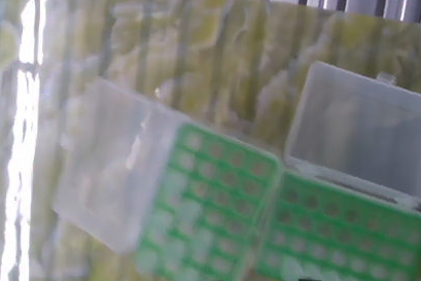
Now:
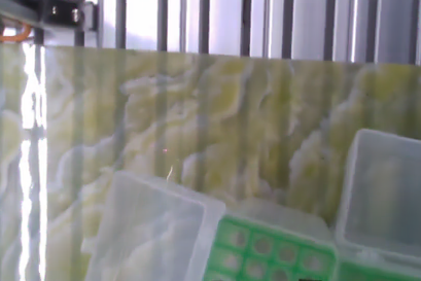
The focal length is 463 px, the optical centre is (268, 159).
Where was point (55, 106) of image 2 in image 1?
[49, 21]
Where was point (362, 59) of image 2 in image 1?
[334, 7]
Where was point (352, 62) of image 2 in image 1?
[324, 8]
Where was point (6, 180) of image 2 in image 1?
[0, 86]
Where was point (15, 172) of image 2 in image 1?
[9, 79]
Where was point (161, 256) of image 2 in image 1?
[134, 169]
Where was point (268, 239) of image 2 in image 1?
[220, 144]
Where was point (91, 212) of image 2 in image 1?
[74, 125]
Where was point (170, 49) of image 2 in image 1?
out of view
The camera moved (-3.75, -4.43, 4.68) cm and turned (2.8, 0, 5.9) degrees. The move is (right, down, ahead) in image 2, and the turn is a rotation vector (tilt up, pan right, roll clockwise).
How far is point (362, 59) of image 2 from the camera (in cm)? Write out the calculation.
Same point in image 1: (334, 7)
Lens distortion: small
With the camera's turn undone = (334, 7) rotated by (-2.8, 0, -5.9) degrees = (318, 26)
Disparity in x = 318 - 362 = -44 px
Pixels from centre = 318 - 268 = 50 px
Depth = (focal length * move right - pixels from centre * move ahead) / disparity = (463 * (-3.75) - 50 * 4.68) / (-44) = (-1736.25 - 234) / (-44) = -1970.25 / (-44) = 44.8 cm
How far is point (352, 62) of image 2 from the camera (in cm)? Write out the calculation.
Same point in image 1: (324, 8)
Lens distortion: small
With the camera's turn undone = (324, 8) rotated by (-2.8, 0, -5.9) degrees = (309, 28)
Disparity in x = 309 - 352 = -43 px
Pixels from centre = 309 - 268 = 41 px
Depth = (focal length * move right - pixels from centre * move ahead) / disparity = (463 * (-3.75) - 41 * 4.68) / (-43) = (-1736.25 - 191.88) / (-43) = -1928.13 / (-43) = 44.8 cm
